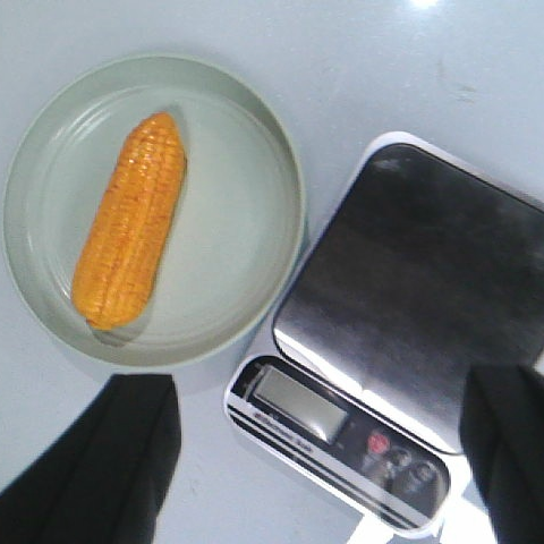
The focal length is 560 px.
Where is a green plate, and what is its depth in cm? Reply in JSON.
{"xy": [231, 252], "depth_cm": 35.6}
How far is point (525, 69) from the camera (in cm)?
34.3
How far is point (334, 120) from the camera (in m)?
0.356
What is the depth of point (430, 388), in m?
0.307
